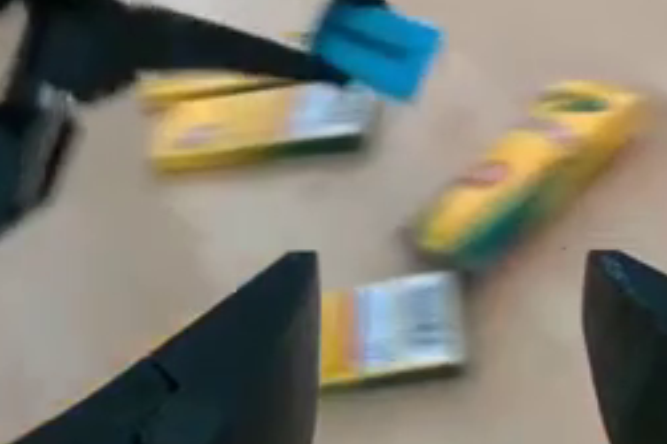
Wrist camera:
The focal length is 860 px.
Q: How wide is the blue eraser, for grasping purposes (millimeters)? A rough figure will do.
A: Looks like 21 millimeters.
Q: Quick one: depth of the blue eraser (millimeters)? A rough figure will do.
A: Its depth is about 245 millimeters.
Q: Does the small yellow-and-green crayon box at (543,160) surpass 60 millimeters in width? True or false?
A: False.
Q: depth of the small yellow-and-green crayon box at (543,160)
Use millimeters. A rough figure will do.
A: It's about 297 millimeters away.
